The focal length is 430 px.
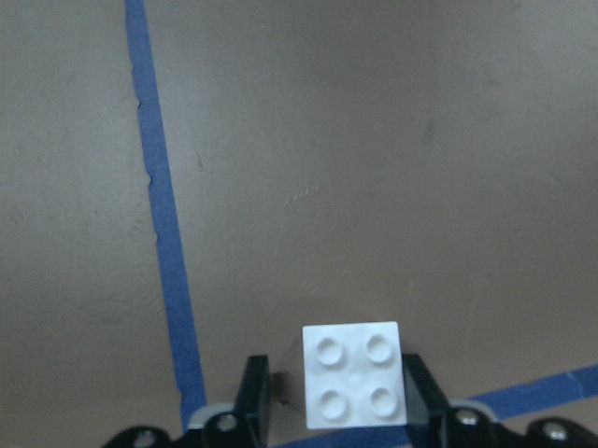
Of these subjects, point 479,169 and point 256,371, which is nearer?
point 256,371

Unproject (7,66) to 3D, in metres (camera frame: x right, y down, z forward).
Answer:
(-0.133, -0.071, 0.195)

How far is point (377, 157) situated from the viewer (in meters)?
0.179

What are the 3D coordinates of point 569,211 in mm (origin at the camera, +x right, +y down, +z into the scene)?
(105, -5, 170)

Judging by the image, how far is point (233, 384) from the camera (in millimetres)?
158

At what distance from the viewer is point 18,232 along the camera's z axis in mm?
174

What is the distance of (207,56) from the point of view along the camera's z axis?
0.193 m

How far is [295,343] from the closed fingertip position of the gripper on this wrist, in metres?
0.019

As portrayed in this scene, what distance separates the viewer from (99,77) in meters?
0.192

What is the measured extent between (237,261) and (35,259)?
0.081 metres

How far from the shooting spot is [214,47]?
19.4 cm

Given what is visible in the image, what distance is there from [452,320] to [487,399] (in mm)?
29

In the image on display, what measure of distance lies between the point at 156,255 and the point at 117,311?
0.025m

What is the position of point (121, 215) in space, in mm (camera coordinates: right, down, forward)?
(-72, -4, 175)

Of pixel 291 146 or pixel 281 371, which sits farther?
pixel 291 146

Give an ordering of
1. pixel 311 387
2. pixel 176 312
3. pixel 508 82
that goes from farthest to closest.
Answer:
pixel 508 82, pixel 176 312, pixel 311 387

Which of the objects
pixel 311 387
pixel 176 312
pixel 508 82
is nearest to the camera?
pixel 311 387

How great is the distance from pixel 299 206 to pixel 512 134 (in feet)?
0.305

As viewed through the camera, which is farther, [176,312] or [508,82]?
[508,82]

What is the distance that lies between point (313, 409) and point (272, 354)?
0.096 feet

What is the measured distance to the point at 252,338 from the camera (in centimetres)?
16.1

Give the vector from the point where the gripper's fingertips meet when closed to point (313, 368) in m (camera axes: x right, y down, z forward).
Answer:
(-0.008, -0.011, -0.020)

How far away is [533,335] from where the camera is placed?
15.9 centimetres

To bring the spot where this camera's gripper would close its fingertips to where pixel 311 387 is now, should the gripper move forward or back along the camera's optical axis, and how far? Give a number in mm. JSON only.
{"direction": "back", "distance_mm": 22}

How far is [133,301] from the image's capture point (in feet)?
0.545

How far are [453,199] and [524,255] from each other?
34 mm

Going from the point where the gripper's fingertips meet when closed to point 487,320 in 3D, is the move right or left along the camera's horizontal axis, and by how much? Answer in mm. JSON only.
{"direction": "right", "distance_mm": 57}
